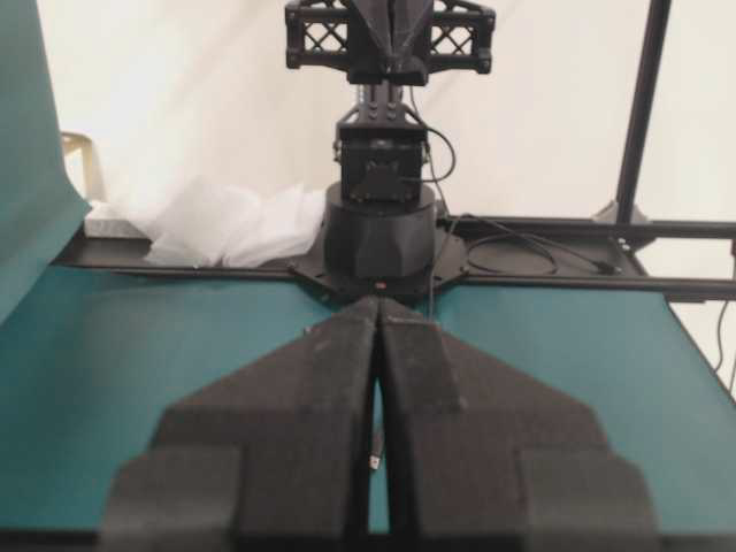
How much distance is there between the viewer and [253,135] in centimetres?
128.1

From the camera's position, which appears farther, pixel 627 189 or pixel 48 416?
pixel 627 189

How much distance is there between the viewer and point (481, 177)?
1.284 m

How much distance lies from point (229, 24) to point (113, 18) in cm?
19.0

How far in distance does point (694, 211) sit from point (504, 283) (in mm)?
680

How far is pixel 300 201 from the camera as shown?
34.53 inches

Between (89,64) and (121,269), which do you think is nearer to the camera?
(121,269)

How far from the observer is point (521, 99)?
47.49 inches

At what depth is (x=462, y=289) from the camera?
0.767 m

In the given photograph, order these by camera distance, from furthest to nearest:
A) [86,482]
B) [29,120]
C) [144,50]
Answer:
1. [144,50]
2. [29,120]
3. [86,482]

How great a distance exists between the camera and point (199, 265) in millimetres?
807

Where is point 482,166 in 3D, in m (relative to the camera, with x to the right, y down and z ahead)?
(0.221, -0.183, 1.272)

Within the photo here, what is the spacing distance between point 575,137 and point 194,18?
0.658 meters

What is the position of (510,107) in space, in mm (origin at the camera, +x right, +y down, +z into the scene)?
(257, -273, 1215)

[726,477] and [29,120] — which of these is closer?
[726,477]

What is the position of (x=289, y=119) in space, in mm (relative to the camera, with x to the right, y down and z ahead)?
(-114, -263, 1261)

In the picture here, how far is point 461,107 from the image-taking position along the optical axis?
122.5cm

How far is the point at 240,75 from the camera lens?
1.224 m

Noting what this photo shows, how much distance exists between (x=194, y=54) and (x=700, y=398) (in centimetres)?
93.7

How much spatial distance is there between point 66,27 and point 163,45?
0.526 feet

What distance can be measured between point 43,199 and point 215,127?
1.785 ft

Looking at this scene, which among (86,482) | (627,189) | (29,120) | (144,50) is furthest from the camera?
(144,50)

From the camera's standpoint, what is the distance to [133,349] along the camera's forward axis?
2.186 feet
